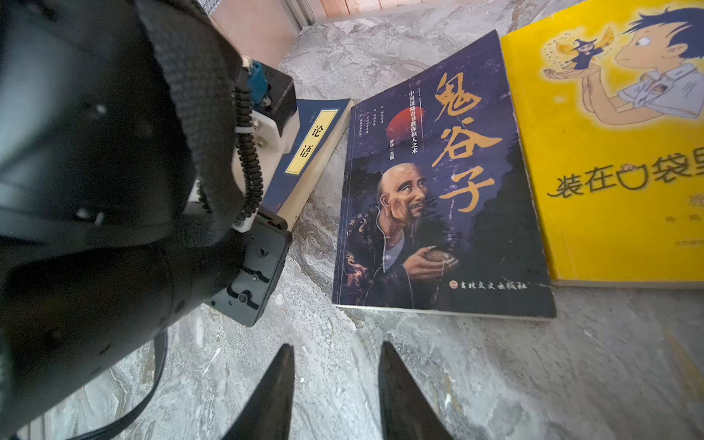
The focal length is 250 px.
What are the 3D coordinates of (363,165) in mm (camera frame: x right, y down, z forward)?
(25, -48, 248)

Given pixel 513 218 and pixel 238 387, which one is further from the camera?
pixel 238 387

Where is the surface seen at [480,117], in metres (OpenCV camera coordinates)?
(0.114, -0.074, 0.198)

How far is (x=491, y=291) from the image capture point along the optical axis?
0.156 meters

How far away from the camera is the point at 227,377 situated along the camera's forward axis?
0.794 feet

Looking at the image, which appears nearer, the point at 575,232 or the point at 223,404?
the point at 575,232

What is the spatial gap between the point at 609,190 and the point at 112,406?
1.705ft

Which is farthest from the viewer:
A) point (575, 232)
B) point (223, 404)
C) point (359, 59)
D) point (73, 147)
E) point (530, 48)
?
point (359, 59)

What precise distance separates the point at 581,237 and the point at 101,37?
217 millimetres

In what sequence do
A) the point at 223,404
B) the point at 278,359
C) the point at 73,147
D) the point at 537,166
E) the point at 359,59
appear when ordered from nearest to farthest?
the point at 73,147
the point at 278,359
the point at 537,166
the point at 223,404
the point at 359,59

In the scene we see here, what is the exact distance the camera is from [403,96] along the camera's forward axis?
251 millimetres

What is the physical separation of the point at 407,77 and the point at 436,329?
0.253 m

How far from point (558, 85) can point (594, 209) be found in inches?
3.72

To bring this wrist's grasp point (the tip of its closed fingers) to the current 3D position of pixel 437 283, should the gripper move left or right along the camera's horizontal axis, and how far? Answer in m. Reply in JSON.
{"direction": "right", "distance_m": 0.069}

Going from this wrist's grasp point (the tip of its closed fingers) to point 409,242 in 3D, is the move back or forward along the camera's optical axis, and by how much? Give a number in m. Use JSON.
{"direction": "forward", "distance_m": 0.100}

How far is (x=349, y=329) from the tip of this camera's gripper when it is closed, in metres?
0.116

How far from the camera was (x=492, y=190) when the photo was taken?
17.7 cm

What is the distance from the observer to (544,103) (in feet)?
0.604

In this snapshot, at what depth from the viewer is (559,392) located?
0.137 metres

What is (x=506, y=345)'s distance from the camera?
15.5cm

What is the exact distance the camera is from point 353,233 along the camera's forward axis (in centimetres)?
22.4

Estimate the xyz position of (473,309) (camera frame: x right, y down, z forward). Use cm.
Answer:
(8.6, 5.5, 15.6)

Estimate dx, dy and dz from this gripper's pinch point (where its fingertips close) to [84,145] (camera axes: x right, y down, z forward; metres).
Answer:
(-0.051, -0.064, -0.046)

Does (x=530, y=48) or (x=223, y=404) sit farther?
(x=223, y=404)

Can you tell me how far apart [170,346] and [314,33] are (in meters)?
0.498

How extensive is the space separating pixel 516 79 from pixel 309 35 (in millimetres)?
372

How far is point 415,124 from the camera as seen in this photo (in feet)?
0.761
